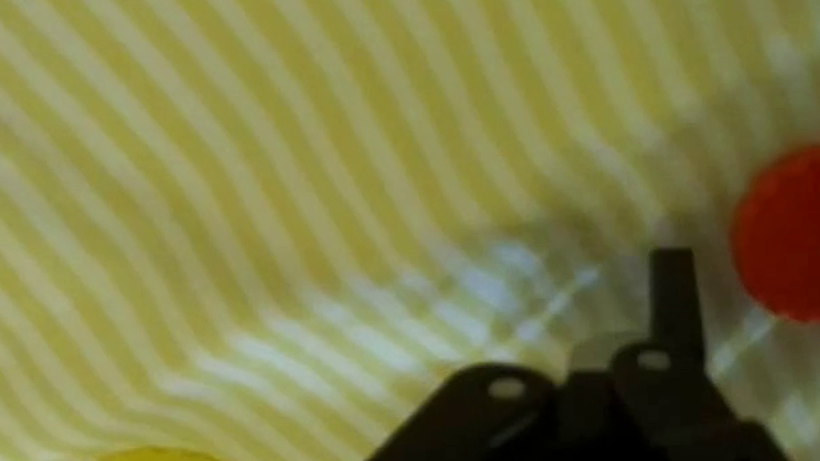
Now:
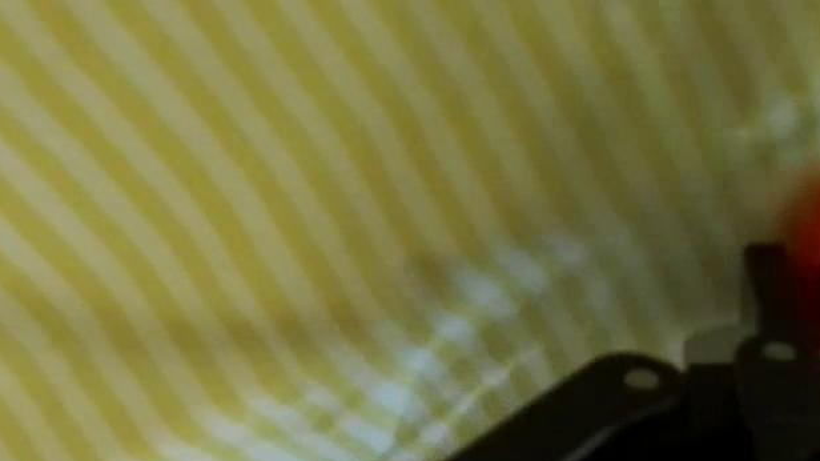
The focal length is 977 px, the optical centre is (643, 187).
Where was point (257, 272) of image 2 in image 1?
[354, 152]
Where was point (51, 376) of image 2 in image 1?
[171, 244]
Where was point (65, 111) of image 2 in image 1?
out of view
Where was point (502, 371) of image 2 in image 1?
[595, 268]
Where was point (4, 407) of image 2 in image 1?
[131, 271]
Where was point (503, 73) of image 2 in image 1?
out of view
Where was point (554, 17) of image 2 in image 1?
out of view
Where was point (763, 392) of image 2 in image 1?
on the gripper
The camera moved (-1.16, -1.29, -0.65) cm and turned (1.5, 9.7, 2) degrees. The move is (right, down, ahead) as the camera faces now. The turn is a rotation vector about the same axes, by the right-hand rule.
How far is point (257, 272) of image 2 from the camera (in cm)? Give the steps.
Match in image 1: (354, 152)
Lens distortion: small
With the camera's turn undone = (354, 152) rotated by (-1.5, -9.7, -2) degrees = (162, 190)
Parallax in x = 162 - 257 = -95 px
Pixels from centre = 162 - 643 = -481 px
Depth = (focal length * move right - pixels from centre * move ahead) / parallax = (977 * (-1.16) - (-481) * (-0.65)) / (-95) = (-1133.32 - 312.65) / (-95) = -1445.97 / (-95) = 15.2 cm
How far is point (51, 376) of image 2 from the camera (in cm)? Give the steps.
Match in image 1: (171, 244)
Lens distortion: small
With the camera's turn undone = (171, 244) rotated by (-1.5, -9.7, -2) degrees = (-52, 299)
Parallax in x = -52 - 51 = -103 px
Pixels from centre = -52 - 643 = -695 px
Depth = (focal length * move right - pixels from centre * move ahead) / parallax = (977 * (-1.16) - (-695) * (-0.65)) / (-103) = (-1133.32 - 451.75) / (-103) = -1585.07 / (-103) = 15.4 cm
